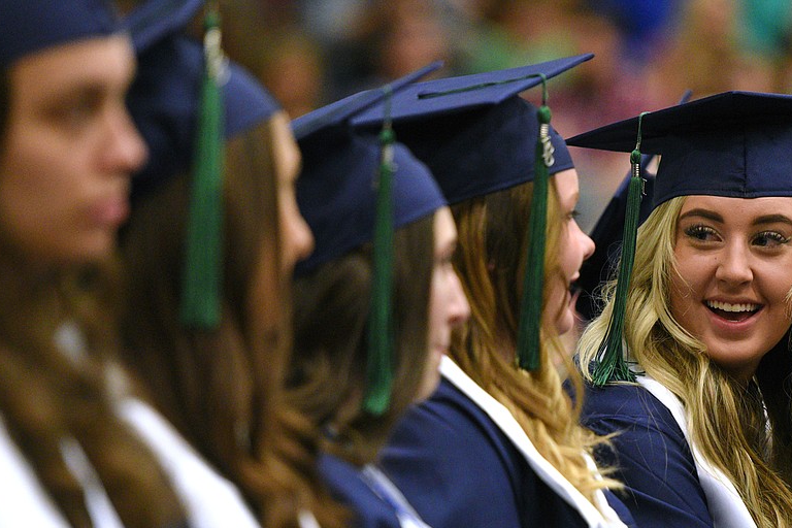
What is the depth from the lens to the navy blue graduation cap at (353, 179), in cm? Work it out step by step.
Edge pixels: (439, 63), (297, 274)
Actual span across the view ~ 38.3 cm
Span in pixels = sqrt((439 - 297)**2 + (274 - 63)**2) = 254 px
Focal length ~ 3040 px
Depth = focal length * actual span / span in pixels = 3040 * 38.3 / 254 = 458.4 cm
